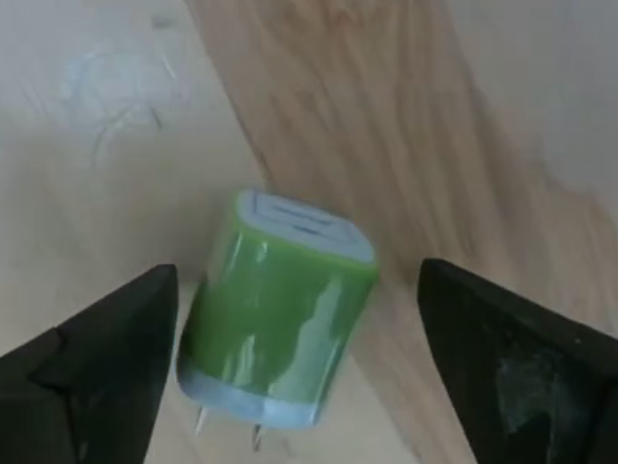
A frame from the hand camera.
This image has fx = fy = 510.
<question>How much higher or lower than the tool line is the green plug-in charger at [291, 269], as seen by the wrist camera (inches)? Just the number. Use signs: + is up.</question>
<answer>0.6</answer>
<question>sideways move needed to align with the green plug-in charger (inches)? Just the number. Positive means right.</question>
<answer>-0.2</answer>
